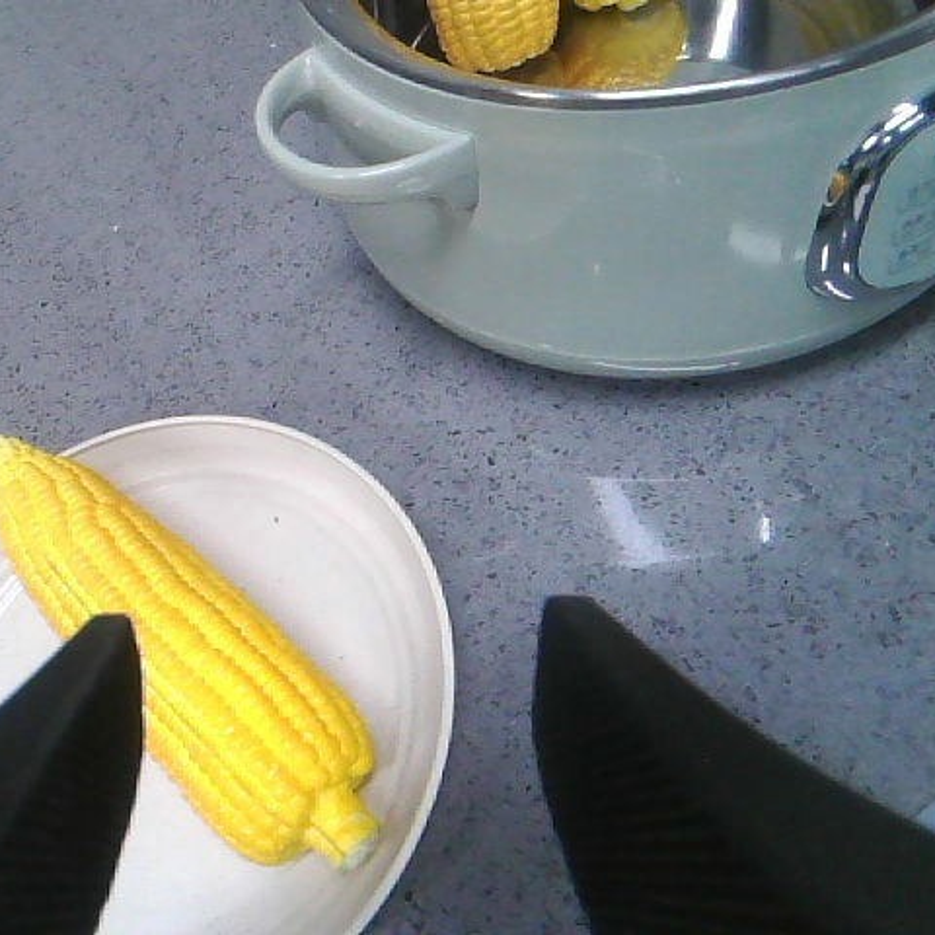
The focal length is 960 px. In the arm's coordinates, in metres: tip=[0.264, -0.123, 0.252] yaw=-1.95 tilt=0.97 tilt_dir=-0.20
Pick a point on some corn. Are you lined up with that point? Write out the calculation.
Corn: at (265, 745)
Going straight down, the gripper lands at: (486, 877)
Offset right in the picture ≈ -0.052 m
Offset up in the picture ≈ 0.029 m
Picture right, in the arm's axes = (cos(yaw), sin(yaw)) = (cos(-1.95), sin(-1.95)) = (-0.370, -0.929)
Picture up, in the arm's axes = (-sin(yaw), cos(yaw)) = (0.929, -0.370)
Move = offset right × picture right + offset up × picture up = -0.052 × (-0.370, -0.929) + 0.029 × (0.929, -0.370) = (0.046, 0.038) m
Target = tip + move = (0.264, -0.123) + (0.046, 0.038) = (0.310, -0.085) m
Length of the move = √(0.046² + 0.038²) = 0.060 m
Lined up (within 0.02 m)? 0.060 ≥ 0.02, so no
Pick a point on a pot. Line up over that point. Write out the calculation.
Pot: at (729, 215)
Going straight down, the gripper lands at: (486, 877)
Offset right in the picture ≈ 0.087 m
Offset up in the picture ≈ 0.148 m
Picture right, in the arm's axes = (cos(yaw), sin(yaw)) = (cos(-1.95), sin(-1.95)) = (-0.370, -0.929)
Picture up, in the arm's axes = (-sin(yaw), cos(yaw)) = (0.929, -0.370)
Move = offset right × picture right + offset up × picture up = 0.087 × (-0.370, -0.929) + 0.148 × (0.929, -0.370) = (0.105, -0.136) m
Target = tip + move = (0.264, -0.123) + (0.105, -0.136) = (0.369, -0.259) m
Length of the move = √(0.105² + (-0.136)²) = 0.172 m
Already lined up (within 0.02 m)? 0.172 ≥ 0.02, so no
